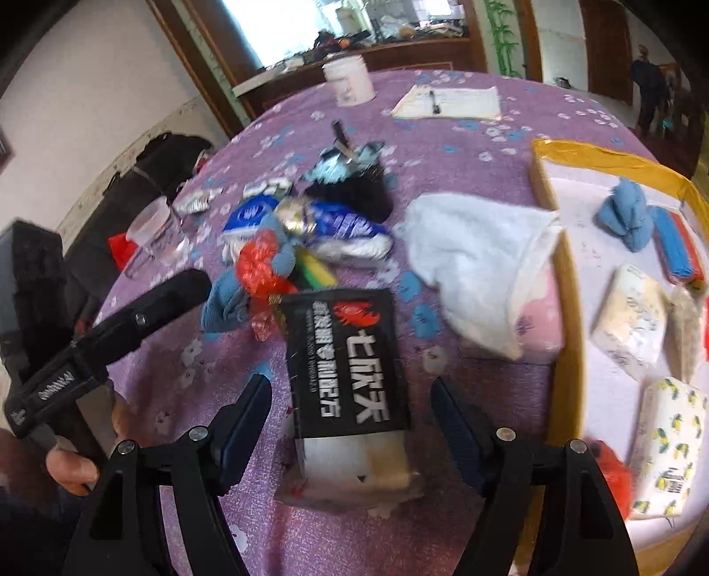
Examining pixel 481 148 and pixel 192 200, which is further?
pixel 192 200

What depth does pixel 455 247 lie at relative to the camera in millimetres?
135

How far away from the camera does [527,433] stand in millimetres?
106

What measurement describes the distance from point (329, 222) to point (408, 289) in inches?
2.80

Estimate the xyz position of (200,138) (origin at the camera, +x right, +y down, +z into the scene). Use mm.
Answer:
(-870, -973, 1191)

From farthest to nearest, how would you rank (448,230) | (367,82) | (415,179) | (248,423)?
(367,82) → (415,179) → (448,230) → (248,423)

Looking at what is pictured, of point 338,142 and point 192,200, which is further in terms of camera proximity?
point 192,200

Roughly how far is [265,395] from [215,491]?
50 millimetres

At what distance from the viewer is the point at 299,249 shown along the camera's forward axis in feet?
0.60

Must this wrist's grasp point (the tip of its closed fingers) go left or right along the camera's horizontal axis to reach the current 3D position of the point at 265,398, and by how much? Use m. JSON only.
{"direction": "left", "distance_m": 0.036}

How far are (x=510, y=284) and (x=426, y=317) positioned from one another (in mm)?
59

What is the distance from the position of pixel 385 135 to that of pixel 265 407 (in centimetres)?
35.9

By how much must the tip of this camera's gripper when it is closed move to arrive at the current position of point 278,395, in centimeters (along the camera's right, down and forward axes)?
(-4.6, 2.0, 3.2)

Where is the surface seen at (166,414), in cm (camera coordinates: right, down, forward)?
(-15.7, 9.3, 18.1)

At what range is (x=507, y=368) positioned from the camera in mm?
129

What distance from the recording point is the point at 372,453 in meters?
0.10

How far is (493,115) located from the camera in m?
0.28

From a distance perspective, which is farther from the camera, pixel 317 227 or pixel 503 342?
pixel 317 227

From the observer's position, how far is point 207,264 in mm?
279

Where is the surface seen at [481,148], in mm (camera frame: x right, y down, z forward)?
(150, -180, 246)

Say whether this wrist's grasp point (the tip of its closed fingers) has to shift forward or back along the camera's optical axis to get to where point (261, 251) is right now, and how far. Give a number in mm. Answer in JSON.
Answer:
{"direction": "forward", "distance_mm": 25}

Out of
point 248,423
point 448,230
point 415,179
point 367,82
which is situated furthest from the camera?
point 367,82

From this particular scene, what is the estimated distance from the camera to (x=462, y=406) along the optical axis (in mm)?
86

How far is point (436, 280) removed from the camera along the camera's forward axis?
0.15 metres

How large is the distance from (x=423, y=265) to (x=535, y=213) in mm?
73

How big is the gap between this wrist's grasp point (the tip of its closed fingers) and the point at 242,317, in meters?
0.08

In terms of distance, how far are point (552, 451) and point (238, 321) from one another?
0.565ft
